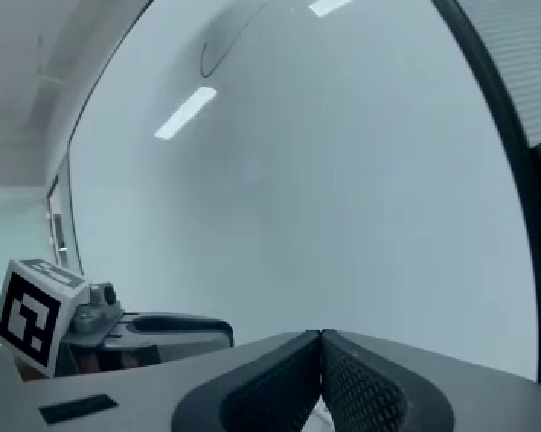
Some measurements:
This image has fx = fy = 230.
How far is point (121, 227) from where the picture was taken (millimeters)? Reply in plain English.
Measured from the camera, point (121, 227) is 468 mm away.

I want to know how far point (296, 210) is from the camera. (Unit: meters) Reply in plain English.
In this image, the depth of point (296, 210) is roughly 0.220 m.

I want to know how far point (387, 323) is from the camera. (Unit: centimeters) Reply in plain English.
The distance from the camera to point (387, 323) is 17.6 cm.

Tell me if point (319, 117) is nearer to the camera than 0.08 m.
no

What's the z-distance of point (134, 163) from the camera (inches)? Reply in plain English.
The estimated depth of point (134, 163) from the camera is 16.0 in.

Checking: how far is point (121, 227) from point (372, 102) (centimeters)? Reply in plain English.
Point (121, 227) and point (372, 102) are 51.2 cm apart.

